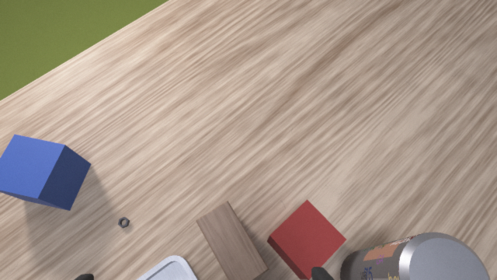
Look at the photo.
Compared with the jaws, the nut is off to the left.
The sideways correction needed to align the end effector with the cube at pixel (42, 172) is 16.6 centimetres left.
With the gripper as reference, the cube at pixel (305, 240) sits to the right.
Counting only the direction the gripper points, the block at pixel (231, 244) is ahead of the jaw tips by 14.5 centimetres.
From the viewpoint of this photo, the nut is 31.4 centimetres away.
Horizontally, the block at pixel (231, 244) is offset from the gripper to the right.
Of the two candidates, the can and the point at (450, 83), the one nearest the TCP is the can.
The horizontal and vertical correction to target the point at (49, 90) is 22.1 centimetres left and 8.0 centimetres up.
